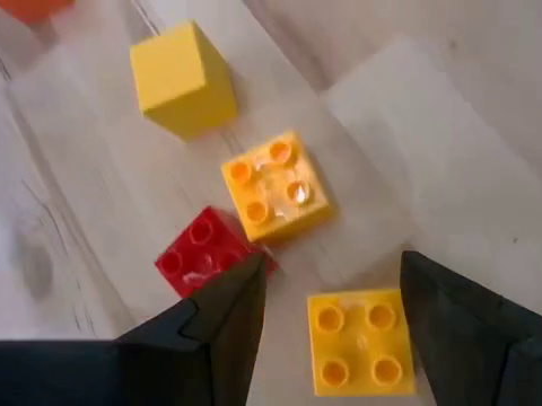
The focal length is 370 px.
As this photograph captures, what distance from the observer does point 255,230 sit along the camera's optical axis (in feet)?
0.430

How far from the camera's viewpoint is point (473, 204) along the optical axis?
0.128 meters

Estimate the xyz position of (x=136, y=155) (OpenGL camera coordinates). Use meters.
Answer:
(-0.063, 0.023, -0.178)

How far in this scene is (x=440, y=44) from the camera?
0.143 metres

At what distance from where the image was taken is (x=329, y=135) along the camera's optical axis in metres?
0.150

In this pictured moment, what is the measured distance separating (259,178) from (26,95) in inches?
6.06

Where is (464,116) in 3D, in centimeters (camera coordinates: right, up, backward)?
(7.5, 3.3, -13.5)

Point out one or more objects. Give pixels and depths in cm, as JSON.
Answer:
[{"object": "plain yellow cube", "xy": [182, 77], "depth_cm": 14.2}, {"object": "yellow studded block", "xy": [359, 342], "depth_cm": 11.2}, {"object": "red studded block", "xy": [202, 254], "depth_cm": 13.5}]

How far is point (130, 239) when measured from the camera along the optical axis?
0.170 m

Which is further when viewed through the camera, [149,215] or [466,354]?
[149,215]

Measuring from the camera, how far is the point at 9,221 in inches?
7.65

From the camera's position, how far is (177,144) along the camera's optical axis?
0.565 ft

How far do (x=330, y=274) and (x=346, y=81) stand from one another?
3.16 inches

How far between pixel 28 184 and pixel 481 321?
210 millimetres

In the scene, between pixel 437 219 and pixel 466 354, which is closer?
pixel 466 354

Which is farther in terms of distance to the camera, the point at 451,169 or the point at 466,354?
the point at 451,169

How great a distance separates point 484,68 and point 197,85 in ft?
0.365

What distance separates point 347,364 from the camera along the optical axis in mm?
111
